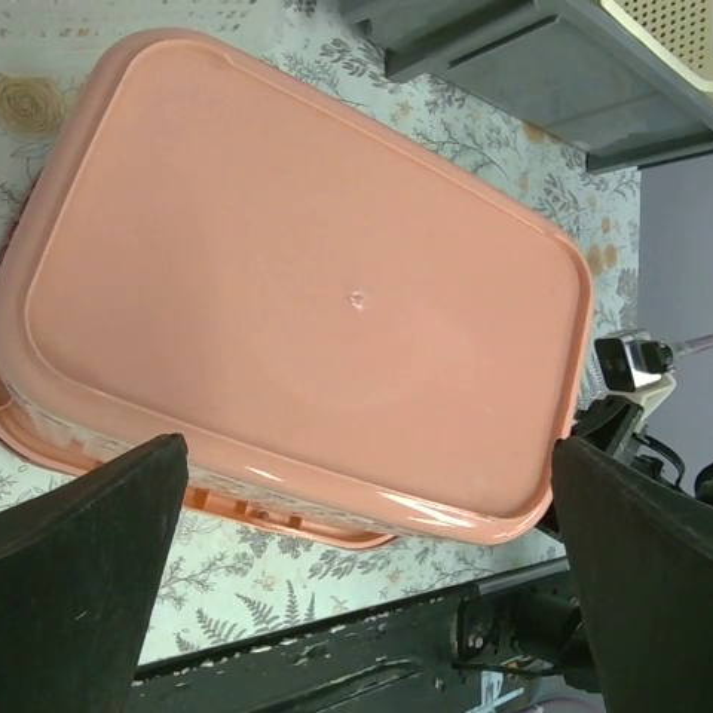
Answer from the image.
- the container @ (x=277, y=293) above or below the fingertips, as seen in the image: above
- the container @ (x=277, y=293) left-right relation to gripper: left
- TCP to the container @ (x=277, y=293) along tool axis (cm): 8.8
